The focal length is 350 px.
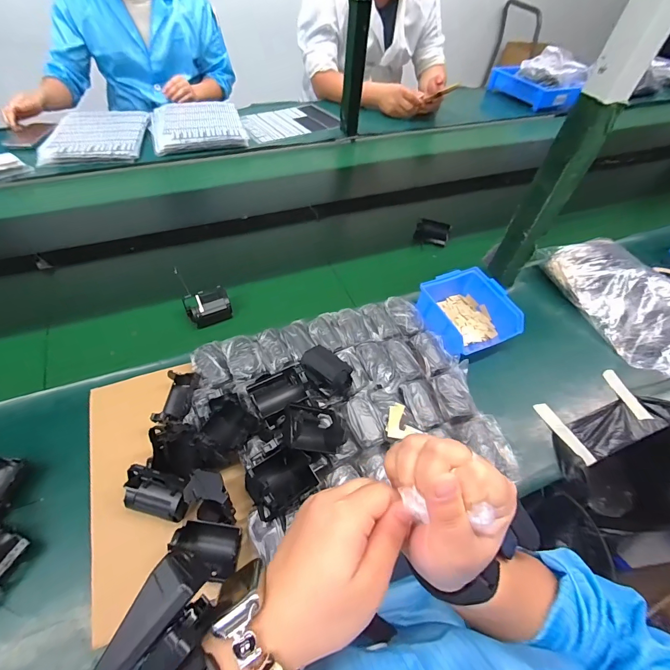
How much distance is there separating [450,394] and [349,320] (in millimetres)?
182

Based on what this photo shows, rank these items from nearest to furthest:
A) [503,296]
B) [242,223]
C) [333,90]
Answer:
[503,296] → [242,223] → [333,90]

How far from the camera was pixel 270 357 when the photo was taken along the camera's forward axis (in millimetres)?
497

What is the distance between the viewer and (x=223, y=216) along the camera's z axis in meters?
1.390

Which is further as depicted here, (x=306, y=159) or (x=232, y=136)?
(x=306, y=159)

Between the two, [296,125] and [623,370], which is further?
[296,125]

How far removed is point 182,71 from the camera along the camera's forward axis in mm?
1260

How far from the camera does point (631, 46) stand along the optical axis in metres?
0.424

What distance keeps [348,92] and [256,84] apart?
74.3cm

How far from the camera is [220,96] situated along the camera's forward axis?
1.354 meters

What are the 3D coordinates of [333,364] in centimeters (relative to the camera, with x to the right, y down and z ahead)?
(-0.3, 4.1, 46.9)

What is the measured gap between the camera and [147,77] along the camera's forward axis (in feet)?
4.057

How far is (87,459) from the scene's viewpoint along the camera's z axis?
0.426m

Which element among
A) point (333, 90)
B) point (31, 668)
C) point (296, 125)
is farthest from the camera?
point (333, 90)

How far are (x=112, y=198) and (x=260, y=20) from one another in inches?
38.03

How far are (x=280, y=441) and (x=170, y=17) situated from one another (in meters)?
1.447

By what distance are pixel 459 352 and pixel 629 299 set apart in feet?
1.226

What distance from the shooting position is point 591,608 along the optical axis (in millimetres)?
268

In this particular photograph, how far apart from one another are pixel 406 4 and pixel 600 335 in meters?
1.342

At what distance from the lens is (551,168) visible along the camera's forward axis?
541 mm

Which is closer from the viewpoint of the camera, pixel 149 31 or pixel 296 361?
pixel 296 361

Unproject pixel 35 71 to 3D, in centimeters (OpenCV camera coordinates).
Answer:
(-118.4, -103.7, 137.4)

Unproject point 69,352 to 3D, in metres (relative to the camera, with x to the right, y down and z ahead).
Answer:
(-0.393, 0.027, 0.506)
